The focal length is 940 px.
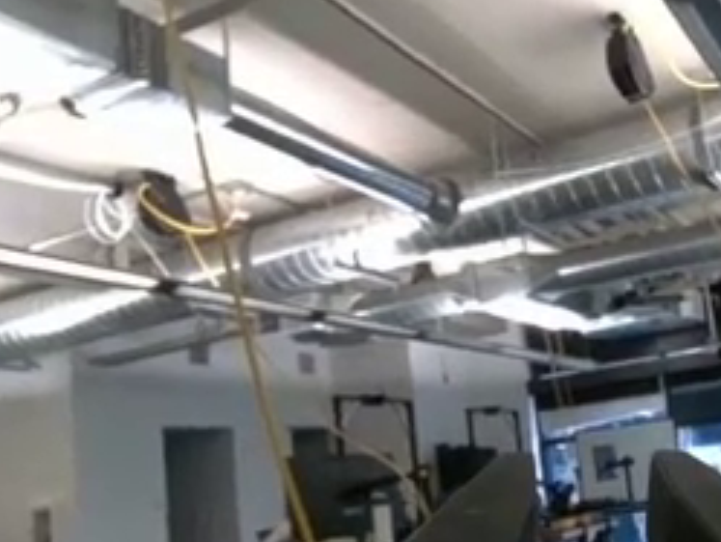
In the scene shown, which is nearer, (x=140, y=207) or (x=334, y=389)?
(x=140, y=207)

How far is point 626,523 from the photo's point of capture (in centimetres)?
529.2

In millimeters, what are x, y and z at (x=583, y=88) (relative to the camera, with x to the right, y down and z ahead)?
(1080, -878, 4477)

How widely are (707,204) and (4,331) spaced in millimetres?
4288

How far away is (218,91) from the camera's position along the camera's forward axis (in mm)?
3732

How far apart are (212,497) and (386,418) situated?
138.2 centimetres

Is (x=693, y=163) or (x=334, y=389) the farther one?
(x=334, y=389)

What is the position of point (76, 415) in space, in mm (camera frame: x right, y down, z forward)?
(-1820, 962, 6463)

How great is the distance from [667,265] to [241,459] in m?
3.109

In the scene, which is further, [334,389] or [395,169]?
[334,389]

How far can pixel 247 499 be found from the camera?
20.956 ft

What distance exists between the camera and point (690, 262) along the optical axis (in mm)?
5449

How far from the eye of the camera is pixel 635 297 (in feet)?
19.159

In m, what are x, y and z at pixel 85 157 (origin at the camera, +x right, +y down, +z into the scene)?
(-1.254, -0.516, 4.699)

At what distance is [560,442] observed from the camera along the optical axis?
18.458 ft

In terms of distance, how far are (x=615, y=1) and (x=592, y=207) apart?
1.333m

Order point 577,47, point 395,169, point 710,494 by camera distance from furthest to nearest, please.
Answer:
point 395,169 → point 577,47 → point 710,494

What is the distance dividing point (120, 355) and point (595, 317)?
10.460 ft

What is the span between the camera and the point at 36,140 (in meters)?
4.500

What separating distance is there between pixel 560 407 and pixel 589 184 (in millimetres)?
1600

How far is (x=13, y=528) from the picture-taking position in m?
6.246

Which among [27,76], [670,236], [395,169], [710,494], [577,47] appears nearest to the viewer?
[710,494]

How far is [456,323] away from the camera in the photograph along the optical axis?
6033mm
